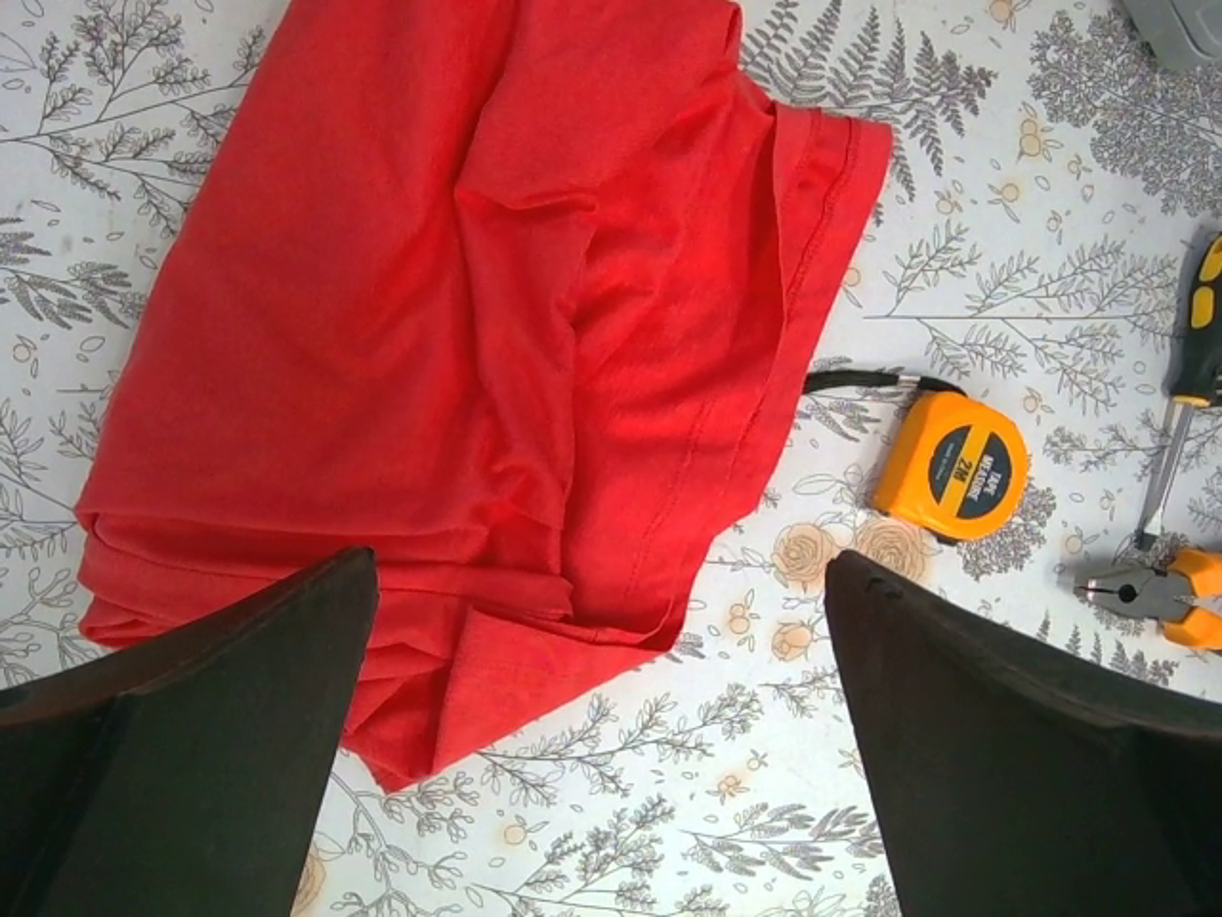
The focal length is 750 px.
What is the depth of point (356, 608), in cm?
13.7
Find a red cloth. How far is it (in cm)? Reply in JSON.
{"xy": [493, 291], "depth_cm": 26.1}
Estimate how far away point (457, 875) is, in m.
0.308
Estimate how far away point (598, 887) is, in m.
0.320
